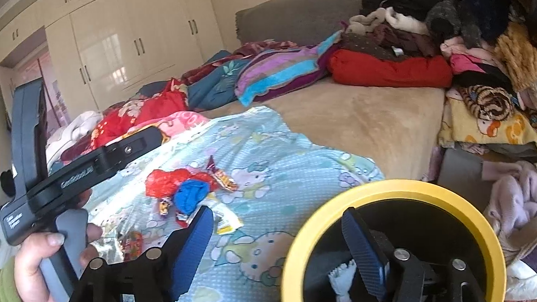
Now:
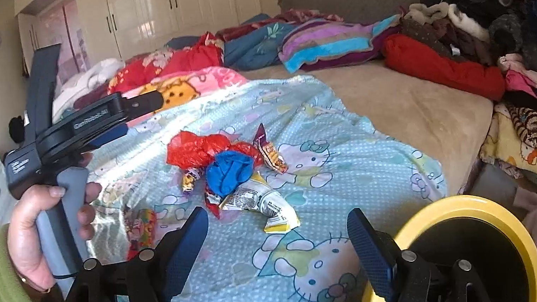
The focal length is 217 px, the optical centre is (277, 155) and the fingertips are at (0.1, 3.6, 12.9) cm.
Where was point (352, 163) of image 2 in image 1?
[286, 174]
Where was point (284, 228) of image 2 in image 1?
[229, 228]
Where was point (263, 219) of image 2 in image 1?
[217, 226]
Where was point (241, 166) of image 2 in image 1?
[198, 189]
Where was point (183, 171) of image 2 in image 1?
[159, 200]
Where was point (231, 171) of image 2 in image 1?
[191, 194]
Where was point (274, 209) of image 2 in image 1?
[220, 215]
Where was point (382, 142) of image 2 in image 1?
[311, 152]
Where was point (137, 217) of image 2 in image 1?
[128, 238]
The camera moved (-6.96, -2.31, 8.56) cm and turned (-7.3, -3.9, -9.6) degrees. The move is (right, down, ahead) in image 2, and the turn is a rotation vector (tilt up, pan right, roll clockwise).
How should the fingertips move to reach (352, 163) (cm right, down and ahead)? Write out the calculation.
Match in image 1: (286, 174)
Lens distortion: too large to triangulate
Depth by eye: about 31.0 cm
Right of the camera: about 11.2 cm
Down from the camera: about 1.3 cm
Offset = (right, down, depth) - fingertips = (11.2, 1.3, 31.0) - (0.1, 3.6, 12.9) = (11.1, -2.3, 18.1) cm
Between the fingers? no
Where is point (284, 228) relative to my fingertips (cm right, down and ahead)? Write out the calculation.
Match in image 1: (229, 228)
Lens distortion: too large to triangulate
Depth by eye: about 23.0 cm
Right of the camera: about 0.7 cm
Down from the camera: about 8.0 cm
Offset = (right, down, depth) - fingertips = (0.7, 8.0, 23.0) - (0.1, 3.6, 12.9) = (0.6, 4.4, 10.1) cm
Between the fingers? no
